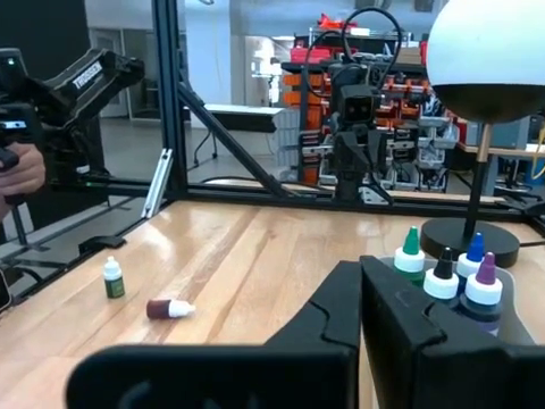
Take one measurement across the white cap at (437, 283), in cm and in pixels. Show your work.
True span ≈ 2.7 cm
Edges: (424, 280), (456, 289)
Span in the image = √((456 − 424)² + (289 − 280)²) = 33 px
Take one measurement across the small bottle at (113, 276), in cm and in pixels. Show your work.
True span ≈ 4.9 cm
Edges: (110, 256), (116, 297)
Span in the image = √((116 − 110)² + (297 − 256)²) = 41 px
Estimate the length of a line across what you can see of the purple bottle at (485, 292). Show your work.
True span ≈ 2.7 cm
Edges: (465, 290), (500, 294)
Span in the image = √((500 − 465)² + (294 − 290)²) = 35 px
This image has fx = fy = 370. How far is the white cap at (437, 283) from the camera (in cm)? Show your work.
Depth = focal length × true span ÷ span in the image = 370 × 2.7 ÷ 33 = 30.3 cm
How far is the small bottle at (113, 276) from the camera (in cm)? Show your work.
Depth = focal length × true span ÷ span in the image = 370 × 4.9 ÷ 41 = 44.2 cm
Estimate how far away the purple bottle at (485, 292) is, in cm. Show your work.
Depth = focal length × true span ÷ span in the image = 370 × 2.7 ÷ 35 = 28.5 cm
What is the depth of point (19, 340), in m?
0.349
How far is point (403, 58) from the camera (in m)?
2.016
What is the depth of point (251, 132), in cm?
390.5
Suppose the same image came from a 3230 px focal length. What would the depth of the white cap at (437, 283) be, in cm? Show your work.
Depth = focal length × true span ÷ span in the image = 3230 × 2.7 ÷ 33 = 264.3 cm
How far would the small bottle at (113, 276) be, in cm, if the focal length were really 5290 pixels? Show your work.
Depth = focal length × true span ÷ span in the image = 5290 × 4.9 ÷ 41 = 632.2 cm
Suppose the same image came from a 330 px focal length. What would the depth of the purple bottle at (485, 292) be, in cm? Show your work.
Depth = focal length × true span ÷ span in the image = 330 × 2.7 ÷ 35 = 25.5 cm
